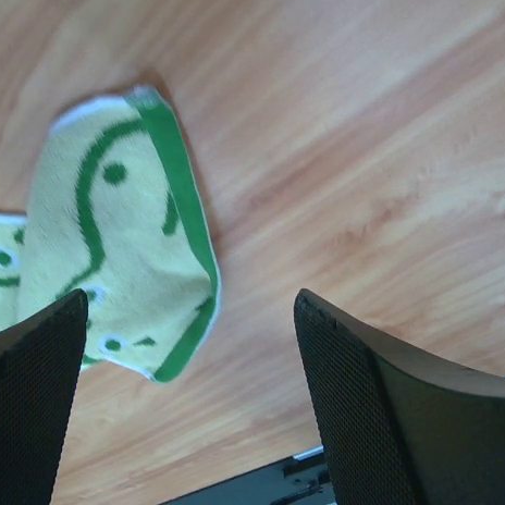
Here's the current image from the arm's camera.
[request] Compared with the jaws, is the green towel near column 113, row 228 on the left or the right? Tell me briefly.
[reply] Should be left.
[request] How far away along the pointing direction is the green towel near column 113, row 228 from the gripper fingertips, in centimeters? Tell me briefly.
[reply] 7.2 cm from the fingertips.
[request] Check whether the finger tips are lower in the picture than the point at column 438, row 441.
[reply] No.
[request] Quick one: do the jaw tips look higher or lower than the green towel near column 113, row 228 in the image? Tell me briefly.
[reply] The jaw tips are lower in the image.
